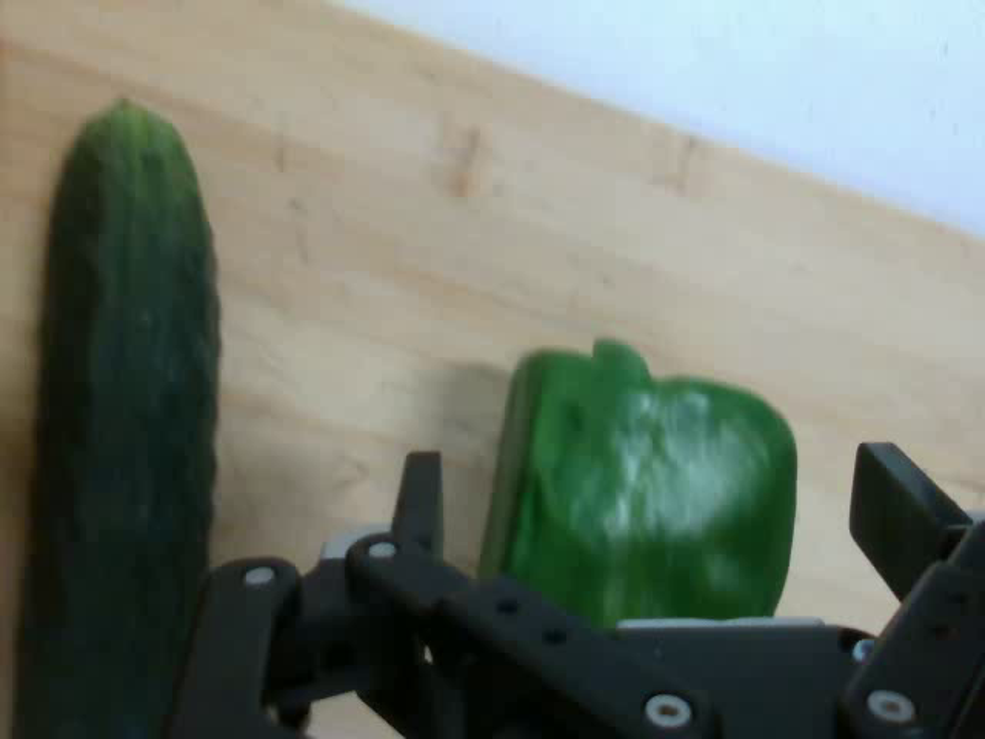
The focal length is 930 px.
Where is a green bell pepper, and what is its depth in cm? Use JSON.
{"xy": [647, 494], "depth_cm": 18.7}
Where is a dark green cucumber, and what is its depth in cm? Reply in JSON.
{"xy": [125, 416], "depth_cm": 20.9}
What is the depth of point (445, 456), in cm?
25.2
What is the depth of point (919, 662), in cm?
9.9
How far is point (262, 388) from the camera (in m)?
0.248
